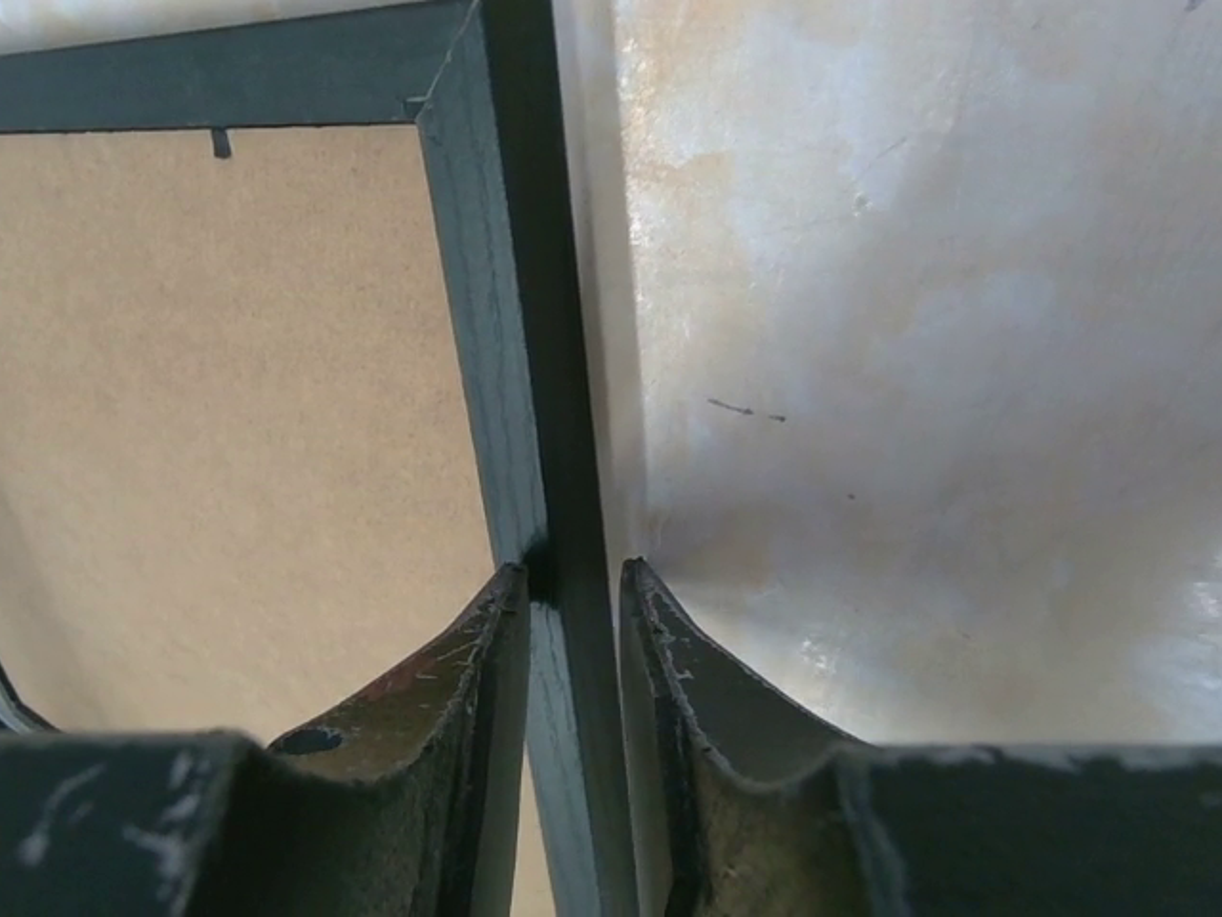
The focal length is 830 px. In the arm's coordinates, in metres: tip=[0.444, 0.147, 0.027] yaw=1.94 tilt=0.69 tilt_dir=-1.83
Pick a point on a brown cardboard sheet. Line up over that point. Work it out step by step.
Brown cardboard sheet: at (134, 319)
Where the gripper would land: (577, 576)
Gap right in the image ~ -0.139 m
Gap up in the image ~ 0.021 m
Image right, in the arm's axes = (cos(yaw), sin(yaw)) = (cos(1.94), sin(1.94)) = (-0.361, 0.933)
Image up, in the arm's axes = (-sin(yaw), cos(yaw)) = (-0.933, -0.361)
Move = gap right * image right + gap up * image up = -0.139 * (-0.361, 0.933) + 0.021 * (-0.933, -0.361) = (0.031, -0.137) m
Goal = tip + move = (0.444, 0.147) + (0.031, -0.137) = (0.475, 0.010) m
Distance to move = sqrt(0.031**2 + (-0.137)**2) = 0.140 m
Lined up before the move (within 0.02 m)? 0.140 >= 0.02, so no
